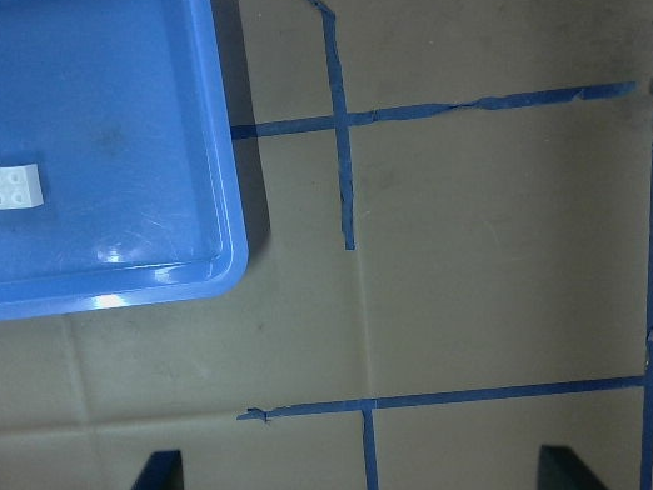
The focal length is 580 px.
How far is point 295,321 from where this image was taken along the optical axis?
0.48 meters

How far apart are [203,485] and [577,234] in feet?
1.27

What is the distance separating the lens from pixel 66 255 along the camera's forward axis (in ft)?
1.55

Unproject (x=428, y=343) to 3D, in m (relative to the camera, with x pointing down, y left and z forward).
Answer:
(0.082, -0.085, 0.486)

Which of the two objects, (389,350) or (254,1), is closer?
(254,1)

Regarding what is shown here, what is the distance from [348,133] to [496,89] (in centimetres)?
11.4

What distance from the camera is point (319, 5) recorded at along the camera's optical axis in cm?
42.6

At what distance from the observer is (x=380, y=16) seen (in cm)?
42.7

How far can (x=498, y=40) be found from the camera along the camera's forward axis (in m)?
0.43

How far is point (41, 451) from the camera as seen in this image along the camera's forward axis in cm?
51.8

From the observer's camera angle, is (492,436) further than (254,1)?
Yes

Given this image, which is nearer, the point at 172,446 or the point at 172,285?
the point at 172,285

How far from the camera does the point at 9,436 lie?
20.27 inches

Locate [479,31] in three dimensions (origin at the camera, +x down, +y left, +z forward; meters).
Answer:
(-0.156, -0.112, 0.429)

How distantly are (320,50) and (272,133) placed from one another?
0.07 metres

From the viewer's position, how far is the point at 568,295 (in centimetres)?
47.4

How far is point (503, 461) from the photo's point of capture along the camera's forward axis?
510mm

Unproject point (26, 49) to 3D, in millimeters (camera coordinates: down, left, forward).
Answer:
(-148, 227, 437)

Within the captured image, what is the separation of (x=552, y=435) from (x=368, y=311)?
19.5cm

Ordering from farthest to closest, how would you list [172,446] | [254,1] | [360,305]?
[172,446] > [360,305] > [254,1]

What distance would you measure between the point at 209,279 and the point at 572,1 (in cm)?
33.6

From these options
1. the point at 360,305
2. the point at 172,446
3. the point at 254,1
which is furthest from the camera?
the point at 172,446

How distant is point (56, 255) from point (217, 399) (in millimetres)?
180
